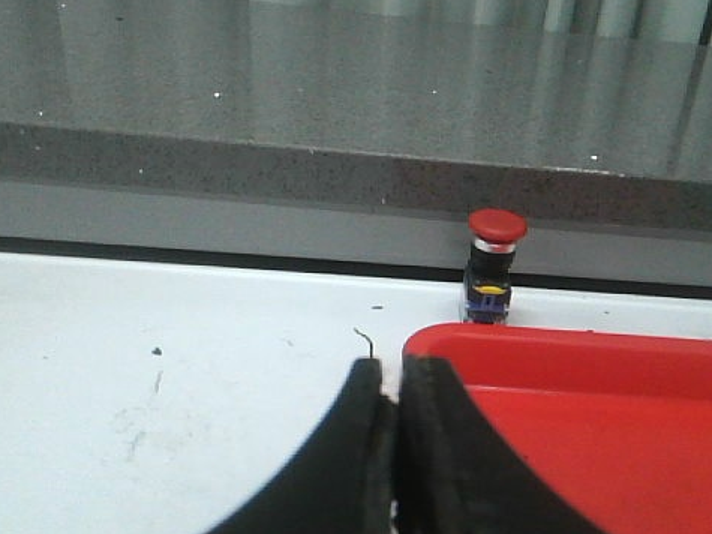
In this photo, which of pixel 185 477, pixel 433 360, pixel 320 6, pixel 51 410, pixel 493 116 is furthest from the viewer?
pixel 320 6

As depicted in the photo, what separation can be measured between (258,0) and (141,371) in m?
0.829

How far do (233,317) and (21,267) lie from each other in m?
0.161

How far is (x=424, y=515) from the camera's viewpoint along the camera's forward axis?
9.1 cm

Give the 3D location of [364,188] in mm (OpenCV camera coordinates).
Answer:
(6, -57, 526)

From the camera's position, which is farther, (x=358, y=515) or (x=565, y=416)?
(x=565, y=416)

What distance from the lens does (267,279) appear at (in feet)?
1.787

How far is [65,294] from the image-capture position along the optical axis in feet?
1.664

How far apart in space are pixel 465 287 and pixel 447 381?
39.1 centimetres

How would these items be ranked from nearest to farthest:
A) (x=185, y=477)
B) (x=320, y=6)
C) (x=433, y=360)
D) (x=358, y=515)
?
(x=358, y=515) < (x=433, y=360) < (x=185, y=477) < (x=320, y=6)

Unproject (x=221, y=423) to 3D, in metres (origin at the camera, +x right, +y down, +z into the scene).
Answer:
(-0.071, 0.083, 0.399)

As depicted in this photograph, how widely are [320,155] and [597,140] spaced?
0.237 meters

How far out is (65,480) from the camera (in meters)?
0.359

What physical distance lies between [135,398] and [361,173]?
8.42 inches

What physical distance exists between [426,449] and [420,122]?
52.2 centimetres

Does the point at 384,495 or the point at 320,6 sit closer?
the point at 384,495

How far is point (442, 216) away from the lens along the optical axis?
0.539m

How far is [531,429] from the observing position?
40.9cm

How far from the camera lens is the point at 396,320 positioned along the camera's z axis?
506mm

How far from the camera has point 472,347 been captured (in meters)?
0.433

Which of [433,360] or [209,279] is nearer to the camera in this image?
[433,360]

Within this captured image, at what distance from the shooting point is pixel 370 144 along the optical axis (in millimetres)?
531

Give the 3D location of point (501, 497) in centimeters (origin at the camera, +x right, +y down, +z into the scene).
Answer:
(1.5, 2.4, 7.8)
